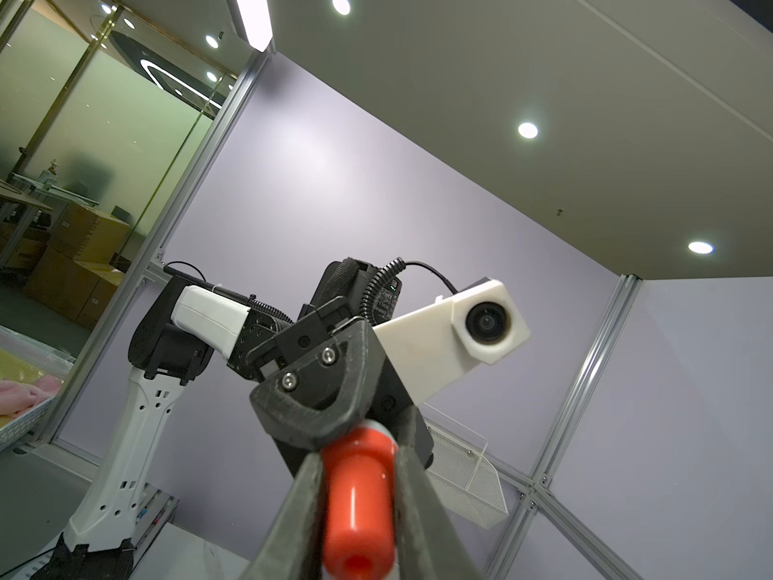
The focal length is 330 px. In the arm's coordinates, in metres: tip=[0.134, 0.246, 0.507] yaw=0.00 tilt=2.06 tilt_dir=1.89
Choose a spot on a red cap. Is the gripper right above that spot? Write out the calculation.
Red cap: at (358, 550)
Going straight down, the gripper lands at: (360, 468)
Gap right in the image: about 0.003 m
Gap up in the image: about -0.023 m
Image right, in the arm's axes = (cos(yaw), sin(yaw)) = (cos(0.00), sin(0.00)) = (1.000, 0.000)
Image up, in the arm's axes = (-sin(yaw), cos(yaw)) = (0.000, 1.000)
Move = gap right * image right + gap up * image up = 0.003 * (1.000, 0.000) + (-0.023) * (0.000, 1.000) = (0.003, -0.023) m
Goal = tip + move = (0.134, 0.246) + (0.003, -0.023) = (0.137, 0.223) m
Distance to move = sqrt(0.003^2 + (-0.023)^2) = 0.023 m
Lined up (within 0.02 m)? 0.023 >= 0.02, so no
